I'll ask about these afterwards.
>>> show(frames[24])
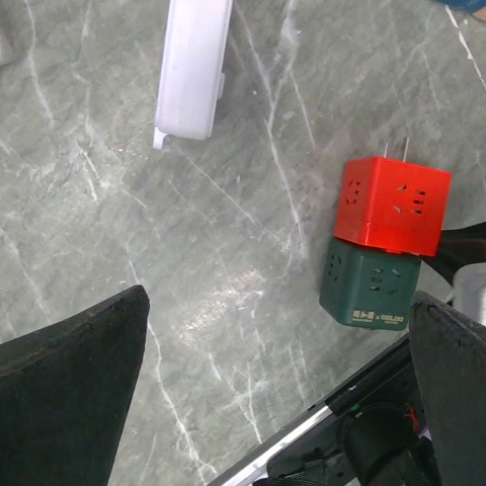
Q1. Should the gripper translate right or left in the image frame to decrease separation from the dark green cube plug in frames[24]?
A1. Right.

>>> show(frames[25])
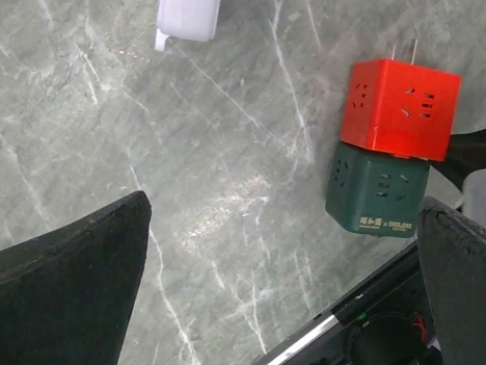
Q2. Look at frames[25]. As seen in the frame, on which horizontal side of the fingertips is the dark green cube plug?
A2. Right.

